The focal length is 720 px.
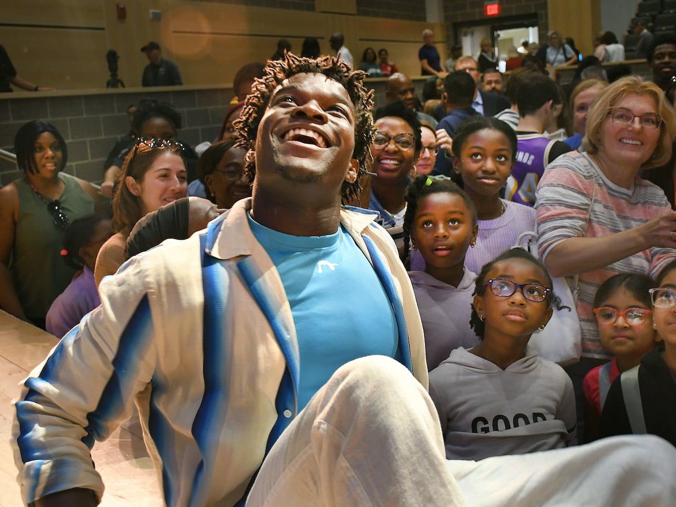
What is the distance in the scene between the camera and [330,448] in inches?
43.3

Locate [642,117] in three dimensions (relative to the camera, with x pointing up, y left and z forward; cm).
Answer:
(47, -104, 245)

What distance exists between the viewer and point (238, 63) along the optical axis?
12131mm

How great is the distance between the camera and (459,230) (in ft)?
8.36

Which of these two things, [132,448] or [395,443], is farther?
[132,448]

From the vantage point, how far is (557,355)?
2321mm

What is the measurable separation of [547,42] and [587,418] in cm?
1093

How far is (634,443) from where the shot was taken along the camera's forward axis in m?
1.22

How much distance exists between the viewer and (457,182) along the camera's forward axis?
300cm

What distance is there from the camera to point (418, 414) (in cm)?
109

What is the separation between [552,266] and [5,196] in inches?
119

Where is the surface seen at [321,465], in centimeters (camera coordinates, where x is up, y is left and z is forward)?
(-33, 2, 111)

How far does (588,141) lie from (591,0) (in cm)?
1220

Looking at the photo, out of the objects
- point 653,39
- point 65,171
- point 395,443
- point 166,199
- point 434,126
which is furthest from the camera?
point 65,171

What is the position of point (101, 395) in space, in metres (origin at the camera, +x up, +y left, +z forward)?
(-0.26, 0.43, 1.33)

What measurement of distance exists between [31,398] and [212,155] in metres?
2.02

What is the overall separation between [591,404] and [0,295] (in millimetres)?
3243

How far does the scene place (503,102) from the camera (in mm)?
5280

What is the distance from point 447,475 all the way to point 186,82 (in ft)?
35.5

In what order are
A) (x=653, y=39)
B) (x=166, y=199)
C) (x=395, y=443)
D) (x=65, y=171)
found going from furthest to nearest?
(x=65, y=171) → (x=653, y=39) → (x=166, y=199) → (x=395, y=443)

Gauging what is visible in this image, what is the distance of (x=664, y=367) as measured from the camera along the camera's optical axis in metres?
2.03

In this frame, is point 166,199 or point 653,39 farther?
point 653,39
